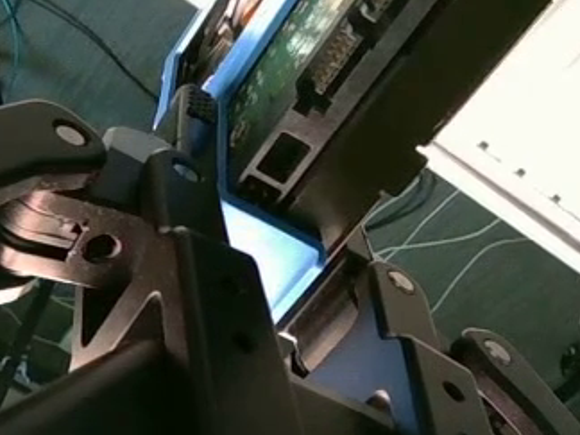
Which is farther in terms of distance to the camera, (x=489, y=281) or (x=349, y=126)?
(x=489, y=281)

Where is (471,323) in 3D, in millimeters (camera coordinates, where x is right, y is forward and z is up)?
(430, 1785, -254)

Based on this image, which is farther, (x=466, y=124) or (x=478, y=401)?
(x=466, y=124)

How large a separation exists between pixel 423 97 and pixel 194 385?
7.1 centimetres

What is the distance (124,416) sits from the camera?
0.244ft

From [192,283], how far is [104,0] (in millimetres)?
1367

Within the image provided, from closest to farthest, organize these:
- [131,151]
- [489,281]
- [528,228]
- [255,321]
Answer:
1. [255,321]
2. [131,151]
3. [528,228]
4. [489,281]

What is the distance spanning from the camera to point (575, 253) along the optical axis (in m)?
0.64

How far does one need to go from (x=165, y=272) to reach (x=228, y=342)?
1.6 centimetres

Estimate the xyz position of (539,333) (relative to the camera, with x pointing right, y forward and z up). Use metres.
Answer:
(0.595, 1.810, -0.281)

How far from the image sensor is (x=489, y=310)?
1764mm

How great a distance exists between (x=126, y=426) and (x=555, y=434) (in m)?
0.07

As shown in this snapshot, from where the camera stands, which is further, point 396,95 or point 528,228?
point 528,228

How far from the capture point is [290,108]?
0.413 feet

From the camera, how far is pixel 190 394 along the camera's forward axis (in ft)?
0.25

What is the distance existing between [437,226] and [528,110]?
3.530 feet

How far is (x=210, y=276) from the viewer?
0.09 meters

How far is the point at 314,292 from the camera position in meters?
0.14

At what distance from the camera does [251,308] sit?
3.63 inches

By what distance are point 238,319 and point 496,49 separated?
0.219 feet

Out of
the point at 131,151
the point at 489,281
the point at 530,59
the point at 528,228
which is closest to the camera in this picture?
the point at 131,151

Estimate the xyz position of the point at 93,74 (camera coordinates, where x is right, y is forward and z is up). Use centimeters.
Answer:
(-40.3, 141.4, 29.5)

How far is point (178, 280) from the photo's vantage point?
90 mm
